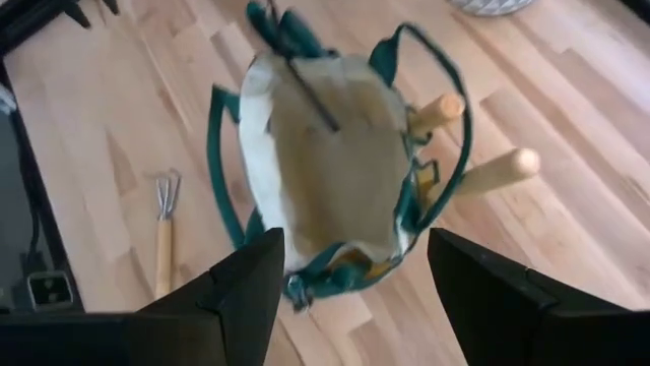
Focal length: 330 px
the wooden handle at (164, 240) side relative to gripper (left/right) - Left
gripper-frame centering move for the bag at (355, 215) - Right: 0.6 inches, down: 4.2 inches
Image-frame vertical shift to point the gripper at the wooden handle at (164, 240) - Down
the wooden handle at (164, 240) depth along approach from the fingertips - 10.2 inches
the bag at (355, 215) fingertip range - 10.2 inches
